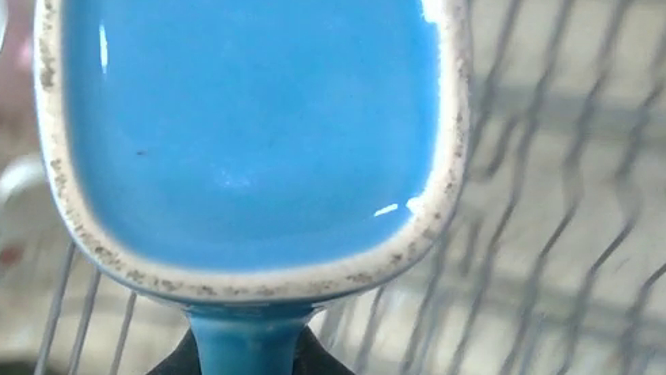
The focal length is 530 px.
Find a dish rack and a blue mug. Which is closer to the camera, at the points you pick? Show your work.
Dish rack: pixel (541, 306), depth ≈ 32.5 cm
Blue mug: pixel (252, 88), depth ≈ 6.8 cm
Compare the depths: 6.8 < 32.5
Closer: blue mug
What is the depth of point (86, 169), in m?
0.068
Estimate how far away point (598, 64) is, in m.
0.313
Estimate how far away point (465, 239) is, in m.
0.339
